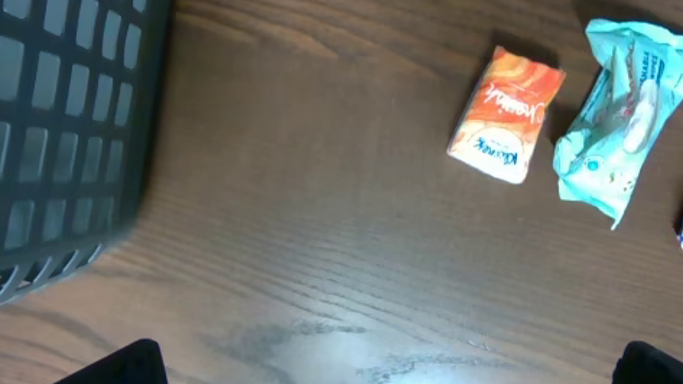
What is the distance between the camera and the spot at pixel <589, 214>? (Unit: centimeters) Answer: It's roughly 29.9 cm from the lens.
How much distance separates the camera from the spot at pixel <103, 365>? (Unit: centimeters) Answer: That's 8.2 cm.
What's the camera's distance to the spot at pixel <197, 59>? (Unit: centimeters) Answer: About 35.3 cm from the camera.
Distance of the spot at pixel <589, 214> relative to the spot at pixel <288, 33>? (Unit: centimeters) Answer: Close to 24.3 cm.
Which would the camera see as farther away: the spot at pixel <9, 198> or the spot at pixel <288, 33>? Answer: The spot at pixel <288, 33> sits farther back.
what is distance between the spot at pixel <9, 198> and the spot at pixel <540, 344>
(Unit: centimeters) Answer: I'd say 31.2 cm.
